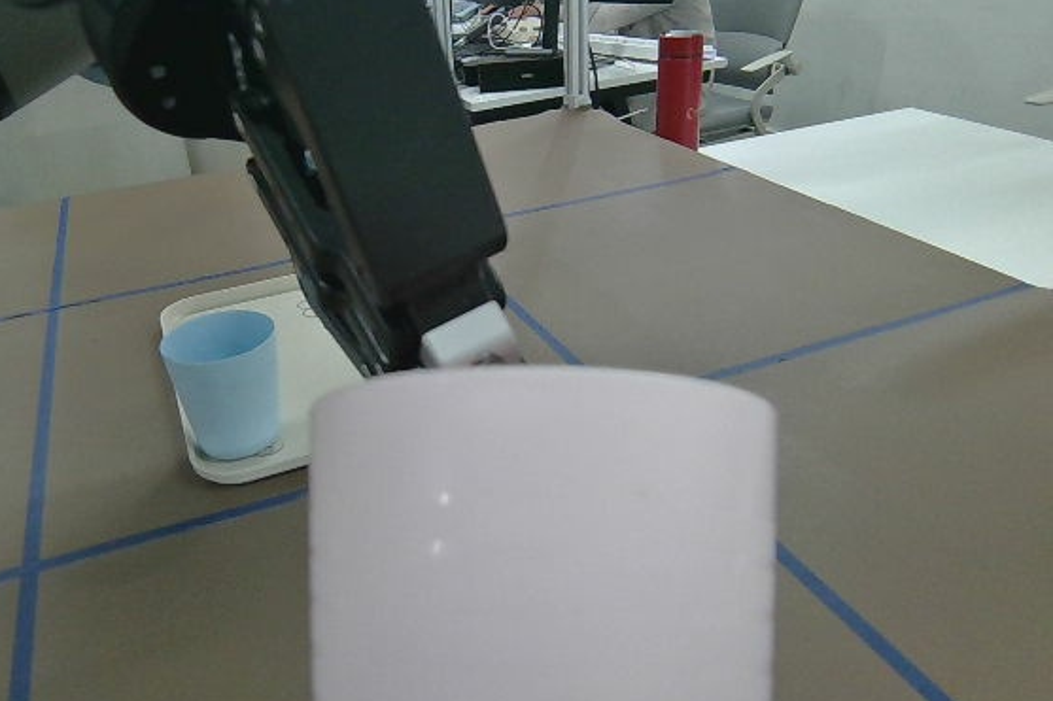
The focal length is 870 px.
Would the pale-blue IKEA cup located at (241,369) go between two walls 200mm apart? Yep.
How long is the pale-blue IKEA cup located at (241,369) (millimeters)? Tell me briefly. Looks like 107mm.
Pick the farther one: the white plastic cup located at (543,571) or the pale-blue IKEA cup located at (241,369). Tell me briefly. The farther one is the pale-blue IKEA cup.
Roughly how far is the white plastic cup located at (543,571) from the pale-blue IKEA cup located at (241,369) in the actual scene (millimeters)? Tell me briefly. I get 487mm.
